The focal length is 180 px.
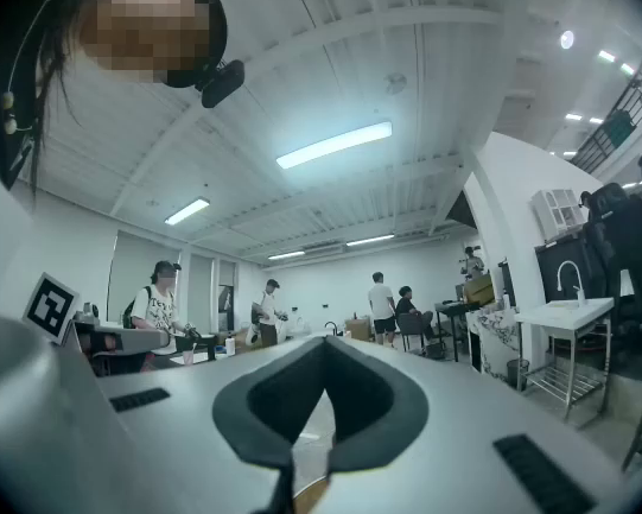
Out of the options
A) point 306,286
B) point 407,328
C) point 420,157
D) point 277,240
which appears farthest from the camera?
point 306,286

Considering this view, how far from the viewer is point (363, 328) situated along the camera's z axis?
4217mm

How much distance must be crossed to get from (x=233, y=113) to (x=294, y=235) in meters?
3.155

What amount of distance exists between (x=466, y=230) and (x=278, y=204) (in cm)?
473.5

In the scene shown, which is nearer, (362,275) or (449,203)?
(449,203)

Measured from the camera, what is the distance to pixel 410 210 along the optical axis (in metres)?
3.558

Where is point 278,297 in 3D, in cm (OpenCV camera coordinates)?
(-134.9, 127.9, 552.0)

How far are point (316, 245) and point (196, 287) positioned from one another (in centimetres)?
325.5

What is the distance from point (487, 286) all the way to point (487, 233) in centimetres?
83.2

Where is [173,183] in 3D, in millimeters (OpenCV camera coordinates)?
(-2080, -1017, 1996)

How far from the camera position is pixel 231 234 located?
150.24 inches

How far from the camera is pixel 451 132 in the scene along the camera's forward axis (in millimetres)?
1603

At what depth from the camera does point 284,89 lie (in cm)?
117.3

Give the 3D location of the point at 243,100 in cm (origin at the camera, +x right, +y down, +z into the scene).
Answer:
(-69.7, -138.8, 120.3)

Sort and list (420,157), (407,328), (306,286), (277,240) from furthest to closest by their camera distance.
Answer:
(306,286) > (277,240) > (407,328) > (420,157)

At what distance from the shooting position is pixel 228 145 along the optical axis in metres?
1.654

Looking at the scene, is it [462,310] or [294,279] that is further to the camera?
[294,279]

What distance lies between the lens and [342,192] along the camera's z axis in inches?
99.15

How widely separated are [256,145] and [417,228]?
397.8cm

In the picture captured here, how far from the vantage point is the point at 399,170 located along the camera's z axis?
2218mm

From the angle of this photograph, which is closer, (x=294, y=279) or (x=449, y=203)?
(x=449, y=203)

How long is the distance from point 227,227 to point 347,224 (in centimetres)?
255.3

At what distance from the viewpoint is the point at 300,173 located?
2.305 m
